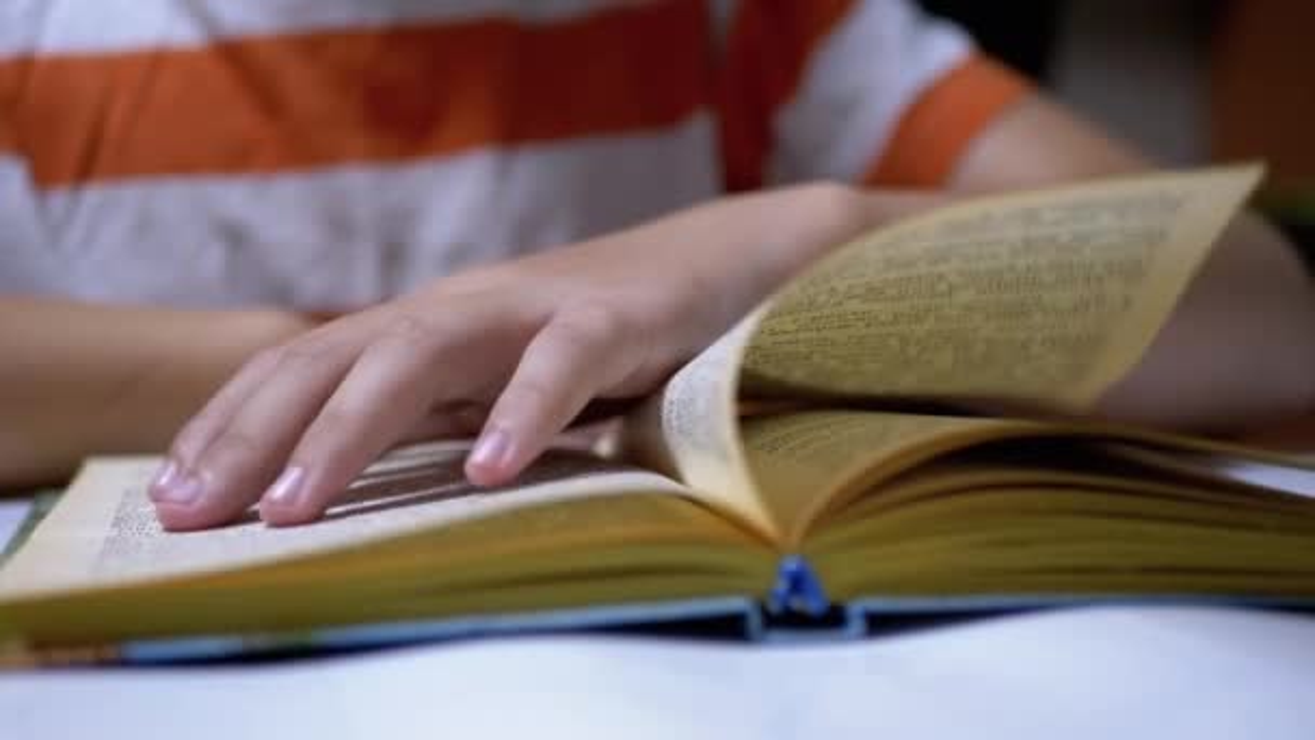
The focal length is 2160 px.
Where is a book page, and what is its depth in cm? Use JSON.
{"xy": [998, 293], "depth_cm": 45.6}
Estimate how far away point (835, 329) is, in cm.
44.6
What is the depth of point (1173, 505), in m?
0.419
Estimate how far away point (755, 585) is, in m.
0.387
